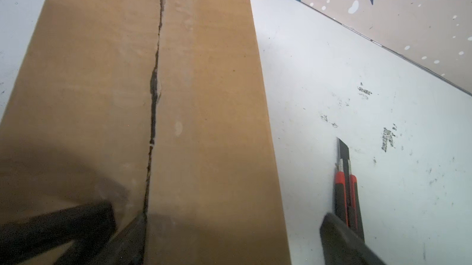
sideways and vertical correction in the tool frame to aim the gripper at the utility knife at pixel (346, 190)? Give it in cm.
16.1 to the right, then 14.0 down
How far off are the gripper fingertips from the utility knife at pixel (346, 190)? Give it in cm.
25.8
